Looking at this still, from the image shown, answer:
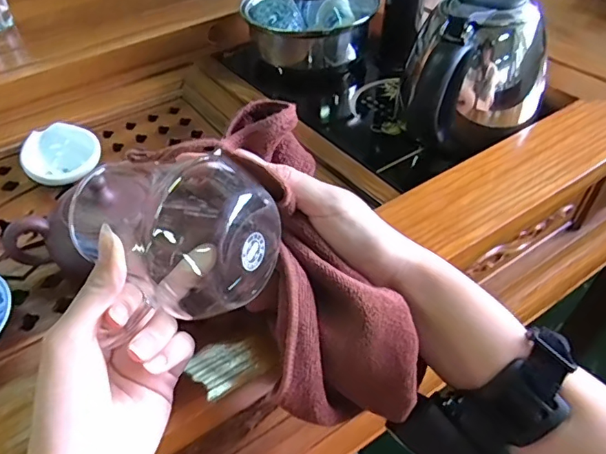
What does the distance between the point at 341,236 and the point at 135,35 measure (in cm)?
51.5

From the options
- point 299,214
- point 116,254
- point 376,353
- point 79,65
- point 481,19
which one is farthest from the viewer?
point 79,65

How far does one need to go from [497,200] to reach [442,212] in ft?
0.15

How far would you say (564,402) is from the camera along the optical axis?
0.868 ft

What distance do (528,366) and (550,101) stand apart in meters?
0.34

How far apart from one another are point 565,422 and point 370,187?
0.24 metres

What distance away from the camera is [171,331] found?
247 millimetres

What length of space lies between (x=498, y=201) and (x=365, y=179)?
11.9cm

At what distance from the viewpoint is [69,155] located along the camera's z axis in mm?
491

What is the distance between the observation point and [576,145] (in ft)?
1.44

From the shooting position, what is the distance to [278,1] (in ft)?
1.99

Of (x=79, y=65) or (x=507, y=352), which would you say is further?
(x=79, y=65)

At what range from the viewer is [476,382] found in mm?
278

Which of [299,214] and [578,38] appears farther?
[578,38]

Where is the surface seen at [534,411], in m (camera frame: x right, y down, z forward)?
(0.117, 0.094, 0.262)

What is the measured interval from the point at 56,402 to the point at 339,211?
6.41 inches

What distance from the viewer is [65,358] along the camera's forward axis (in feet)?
0.68

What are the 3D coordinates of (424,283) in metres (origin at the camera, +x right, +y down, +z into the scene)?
(0.067, 0.031, 0.279)

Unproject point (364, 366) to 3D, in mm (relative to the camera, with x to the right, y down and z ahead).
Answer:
(31, 70, 250)

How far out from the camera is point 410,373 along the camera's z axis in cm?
25.5

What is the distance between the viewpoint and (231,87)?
59.0cm

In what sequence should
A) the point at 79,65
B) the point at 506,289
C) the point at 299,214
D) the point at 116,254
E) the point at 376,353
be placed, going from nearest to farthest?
the point at 116,254
the point at 376,353
the point at 299,214
the point at 506,289
the point at 79,65

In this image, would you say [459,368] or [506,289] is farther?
[506,289]
